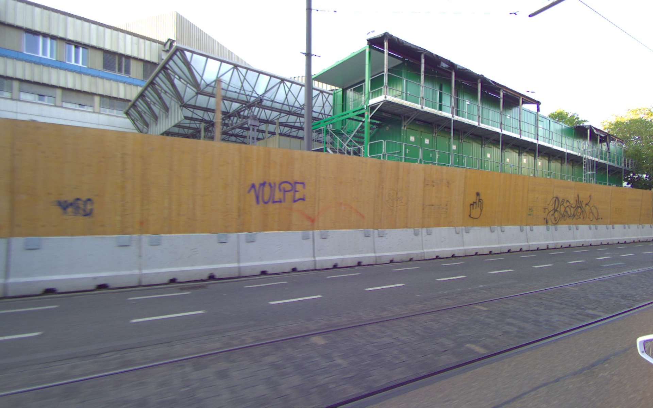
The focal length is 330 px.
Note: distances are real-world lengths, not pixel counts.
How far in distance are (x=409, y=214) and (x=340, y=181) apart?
283cm

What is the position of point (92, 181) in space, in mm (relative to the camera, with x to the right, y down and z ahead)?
(-4575, -471, 6474)

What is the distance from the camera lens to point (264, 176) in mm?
8184

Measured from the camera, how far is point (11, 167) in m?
5.86

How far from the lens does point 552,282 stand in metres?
7.24

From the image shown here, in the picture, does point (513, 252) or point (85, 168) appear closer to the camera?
point (85, 168)

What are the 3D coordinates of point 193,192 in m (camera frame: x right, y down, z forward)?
(-3.00, -0.30, 7.40)

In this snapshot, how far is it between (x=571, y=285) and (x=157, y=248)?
8692 millimetres

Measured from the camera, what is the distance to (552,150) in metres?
26.4

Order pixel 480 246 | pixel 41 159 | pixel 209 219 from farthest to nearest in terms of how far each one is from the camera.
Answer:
pixel 480 246 → pixel 209 219 → pixel 41 159

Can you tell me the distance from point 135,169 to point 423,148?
560 inches

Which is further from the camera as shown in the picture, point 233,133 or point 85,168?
point 233,133

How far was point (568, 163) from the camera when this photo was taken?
96.5 feet

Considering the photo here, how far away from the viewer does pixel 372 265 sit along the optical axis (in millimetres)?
9475

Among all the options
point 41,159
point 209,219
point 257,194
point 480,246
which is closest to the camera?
point 41,159

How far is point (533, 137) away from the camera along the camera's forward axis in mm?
22943

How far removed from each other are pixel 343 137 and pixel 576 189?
468 inches

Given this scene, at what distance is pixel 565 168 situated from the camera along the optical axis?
1148 inches

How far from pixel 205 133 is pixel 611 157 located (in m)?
38.1

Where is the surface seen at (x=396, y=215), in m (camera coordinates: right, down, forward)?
(2.11, 0.26, 10.47)

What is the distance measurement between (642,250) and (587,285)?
980cm

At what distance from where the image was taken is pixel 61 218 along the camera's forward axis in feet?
20.6

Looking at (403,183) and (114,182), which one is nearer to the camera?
(114,182)
